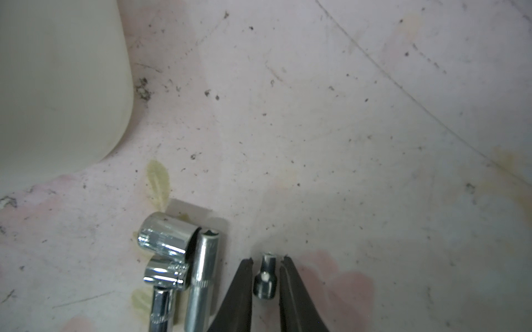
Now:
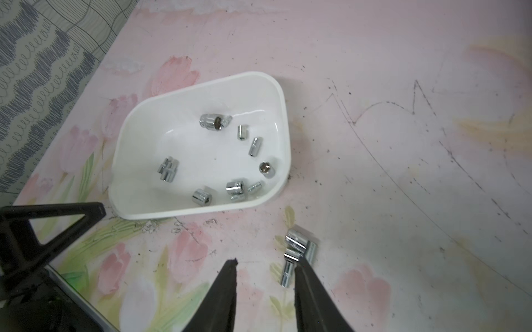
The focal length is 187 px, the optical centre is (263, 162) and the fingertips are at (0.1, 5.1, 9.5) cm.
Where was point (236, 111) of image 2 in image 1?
out of view
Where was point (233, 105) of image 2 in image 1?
out of view
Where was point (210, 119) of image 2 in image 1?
out of view
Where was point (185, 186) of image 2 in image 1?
out of view
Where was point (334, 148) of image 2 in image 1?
[238, 7]
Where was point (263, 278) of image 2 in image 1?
[121, 324]
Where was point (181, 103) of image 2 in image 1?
out of view
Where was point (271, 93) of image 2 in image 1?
out of view
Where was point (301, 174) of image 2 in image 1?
[173, 84]
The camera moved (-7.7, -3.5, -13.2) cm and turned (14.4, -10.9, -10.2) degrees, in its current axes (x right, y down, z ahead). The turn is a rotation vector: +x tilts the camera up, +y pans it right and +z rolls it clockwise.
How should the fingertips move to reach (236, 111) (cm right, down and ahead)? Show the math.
Same point in image 1: out of view, so can't triangulate
Depth ≈ 30.2 cm
Right of the camera ≈ -4.4 cm
Down from the camera ≈ -7.7 cm
Offset = (right, down, depth) - fingertips = (-4.4, -7.7, 30.2) - (0.1, 5.1, 9.5) = (-4.5, -12.8, 20.7) cm
Would closing now pinch that exact spot? no
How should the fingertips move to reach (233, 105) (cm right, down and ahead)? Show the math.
Same point in image 1: out of view, so can't triangulate
Depth ≈ 29.2 cm
Right of the camera ≈ -4.7 cm
Down from the camera ≈ -8.3 cm
Offset = (right, down, depth) - fingertips = (-4.7, -8.3, 29.2) - (0.1, 5.1, 9.5) = (-4.8, -13.4, 19.7) cm
Would closing now pinch that exact spot? no
